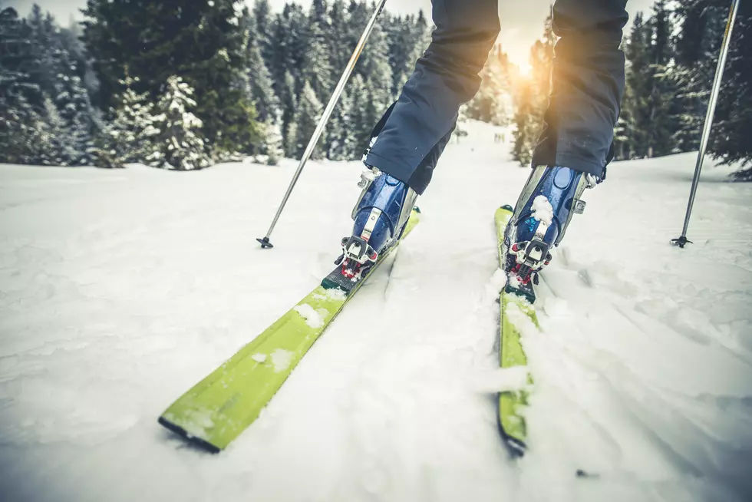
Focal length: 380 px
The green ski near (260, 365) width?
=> I'd put it at 12.2 cm.
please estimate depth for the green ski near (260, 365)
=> It's about 90.4 cm away.
